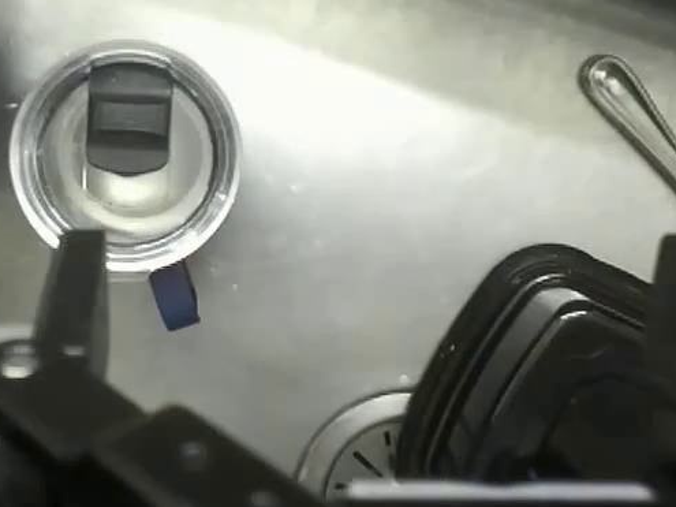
From the camera's view, which side of the lid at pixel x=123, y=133 should I push, left or right, to slide it away from the drain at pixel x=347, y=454? Format: JSON
=> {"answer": "right"}
If a tracker's offset is estimated x minus true x (rightward positive), and it put the estimate on the drain when the truth was the lid, is the offset negative or positive? Format: JSON
=> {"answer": "positive"}
